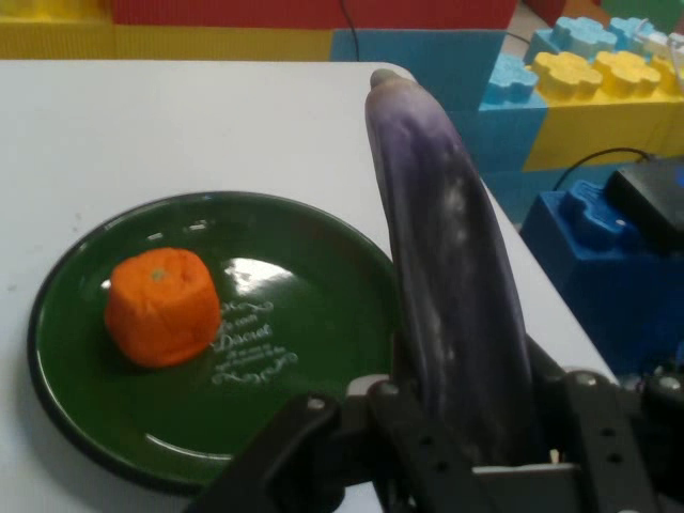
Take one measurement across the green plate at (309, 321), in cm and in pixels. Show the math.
True span: about 22.1 cm
Edges: (52, 418), (355, 230)
Apparent span = sqrt((355 - 52)^2 + (418 - 230)^2) = 357 px
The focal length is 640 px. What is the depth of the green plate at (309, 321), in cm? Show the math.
Depth = focal length * true span / apparent span = 640 * 22.1 / 357 = 39.6 cm
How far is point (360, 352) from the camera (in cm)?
40.9
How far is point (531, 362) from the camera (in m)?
0.16
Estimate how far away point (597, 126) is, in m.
1.29
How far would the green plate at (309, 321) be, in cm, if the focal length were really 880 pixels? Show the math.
Depth = focal length * true span / apparent span = 880 * 22.1 / 357 = 54.5 cm
